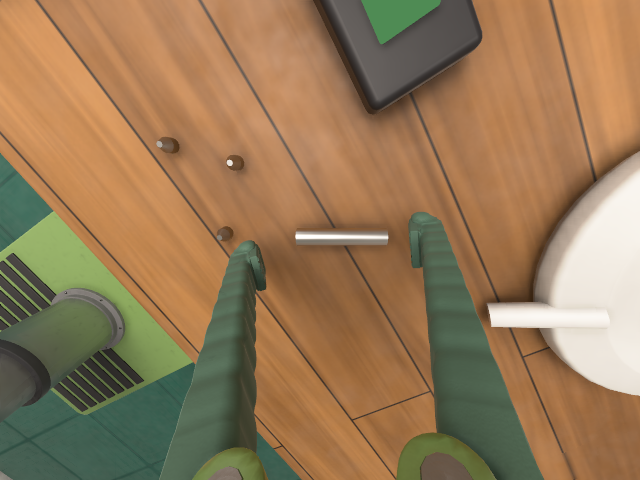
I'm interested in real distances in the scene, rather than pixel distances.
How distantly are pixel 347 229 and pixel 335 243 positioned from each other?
0.020 metres

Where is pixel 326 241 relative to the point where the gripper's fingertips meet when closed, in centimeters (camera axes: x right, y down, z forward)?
(-0.6, -0.4, 2.6)

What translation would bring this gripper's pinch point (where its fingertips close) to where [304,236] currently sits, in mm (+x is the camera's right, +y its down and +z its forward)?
(-30, -10, 26)

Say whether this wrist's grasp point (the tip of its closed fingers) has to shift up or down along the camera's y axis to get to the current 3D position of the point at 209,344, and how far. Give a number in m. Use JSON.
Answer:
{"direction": "down", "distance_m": 0.040}

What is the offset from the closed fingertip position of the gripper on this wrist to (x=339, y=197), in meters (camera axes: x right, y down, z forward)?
(0.008, -0.053, 0.030)

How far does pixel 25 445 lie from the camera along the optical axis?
166.7 cm

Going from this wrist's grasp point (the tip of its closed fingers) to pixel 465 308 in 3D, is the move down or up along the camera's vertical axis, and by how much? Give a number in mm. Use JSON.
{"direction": "down", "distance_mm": 21}

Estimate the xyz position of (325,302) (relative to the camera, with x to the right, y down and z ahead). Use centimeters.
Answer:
(0.7, 8.1, 30.6)

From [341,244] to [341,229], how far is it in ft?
0.054

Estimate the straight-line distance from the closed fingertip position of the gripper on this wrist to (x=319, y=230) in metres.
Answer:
0.035

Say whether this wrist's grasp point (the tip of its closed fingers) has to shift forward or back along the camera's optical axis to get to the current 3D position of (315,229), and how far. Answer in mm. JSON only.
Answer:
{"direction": "forward", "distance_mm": 29}

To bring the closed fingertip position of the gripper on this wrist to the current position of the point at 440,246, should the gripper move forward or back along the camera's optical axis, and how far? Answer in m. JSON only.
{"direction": "back", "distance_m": 0.081}

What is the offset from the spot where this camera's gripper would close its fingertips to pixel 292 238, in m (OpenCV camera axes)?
(-0.046, -0.008, 0.047)

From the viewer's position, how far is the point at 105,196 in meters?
0.274

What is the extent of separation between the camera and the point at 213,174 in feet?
0.857

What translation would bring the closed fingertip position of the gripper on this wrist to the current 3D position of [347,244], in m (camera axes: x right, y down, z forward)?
(0.017, -0.001, 0.029)

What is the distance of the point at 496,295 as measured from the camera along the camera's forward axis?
0.961 ft

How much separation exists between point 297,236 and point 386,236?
0.316ft

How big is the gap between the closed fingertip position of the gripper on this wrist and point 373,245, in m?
0.055

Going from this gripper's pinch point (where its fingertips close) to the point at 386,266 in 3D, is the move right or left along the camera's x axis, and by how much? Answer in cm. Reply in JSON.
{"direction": "right", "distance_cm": 6.7}
